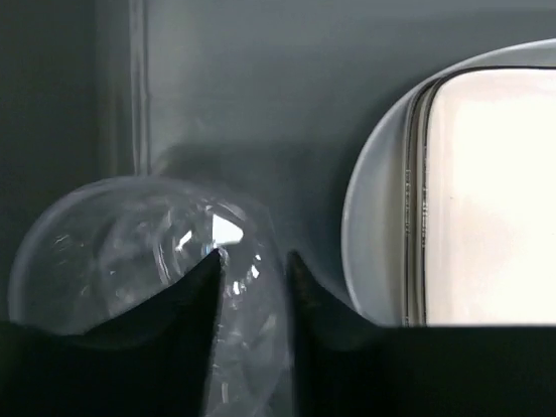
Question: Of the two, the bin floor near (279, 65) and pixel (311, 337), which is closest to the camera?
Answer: pixel (311, 337)

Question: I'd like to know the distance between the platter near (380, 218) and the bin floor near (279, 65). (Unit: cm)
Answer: 9.4cm

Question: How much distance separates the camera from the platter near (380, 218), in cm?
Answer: 19.9cm

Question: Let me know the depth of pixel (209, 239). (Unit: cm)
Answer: 20.8cm

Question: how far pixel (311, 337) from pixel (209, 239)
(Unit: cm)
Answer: 14.5cm

